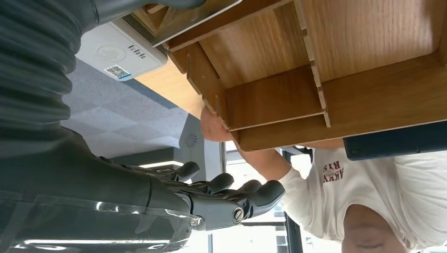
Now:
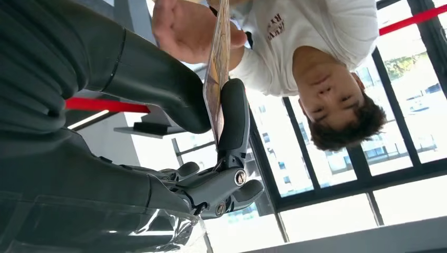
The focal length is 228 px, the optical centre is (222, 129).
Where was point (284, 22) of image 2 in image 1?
[343, 171]
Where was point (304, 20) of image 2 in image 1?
[367, 178]
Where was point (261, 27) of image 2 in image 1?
[318, 165]
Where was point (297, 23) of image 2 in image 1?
[357, 177]
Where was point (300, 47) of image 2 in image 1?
[358, 205]
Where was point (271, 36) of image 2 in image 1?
[325, 180]
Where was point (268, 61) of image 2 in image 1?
[320, 203]
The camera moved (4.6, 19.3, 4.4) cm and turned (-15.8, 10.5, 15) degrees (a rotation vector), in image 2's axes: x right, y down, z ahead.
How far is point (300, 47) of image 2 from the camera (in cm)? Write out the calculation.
Same point in image 1: (358, 205)
Lens distortion: small
Without the rotation = (358, 205) rotated by (15.8, -10.5, -15) degrees = (309, 109)
Shift in y = 109 − 47 = 62 px
Pixels from centre = 109 − 129 = -20 px
Depth = (focal length × move down − pixels from centre × move ahead) ÷ shift = (228 × 19.3 − (-20) × 4.4) ÷ 62 = (4400.4 − (-88)) ÷ 62 = 4488.4 ÷ 62 = 72.4 cm
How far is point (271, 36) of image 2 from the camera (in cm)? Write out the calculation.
Same point in image 1: (325, 180)
Lens distortion: small
Without the rotation = (325, 180) rotated by (15.8, -10.5, -15) degrees = (279, 95)
Shift in y = 95 − 36 = 59 px
Pixels from centre = 95 − 129 = -34 px
Depth = (focal length × move down − pixels from centre × move ahead) ÷ shift = (228 × 19.3 − (-34) × 4.4) ÷ 59 = (4400.4 − (-149.6)) ÷ 59 = 4550 ÷ 59 = 77.1 cm
